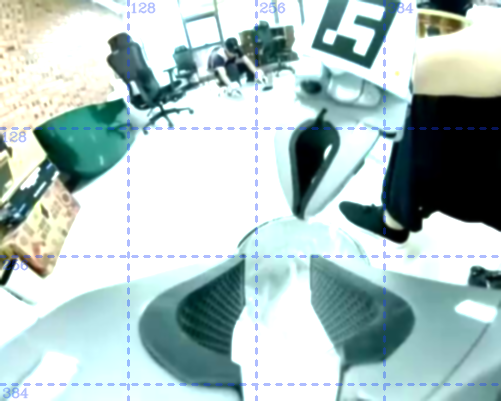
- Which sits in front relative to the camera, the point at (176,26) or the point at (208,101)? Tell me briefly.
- That's the point at (208,101).
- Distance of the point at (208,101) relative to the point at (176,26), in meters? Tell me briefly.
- Straight line: 2.78 m.
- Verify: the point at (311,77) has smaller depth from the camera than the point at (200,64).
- yep
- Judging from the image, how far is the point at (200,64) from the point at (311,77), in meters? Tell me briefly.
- 4.93 m
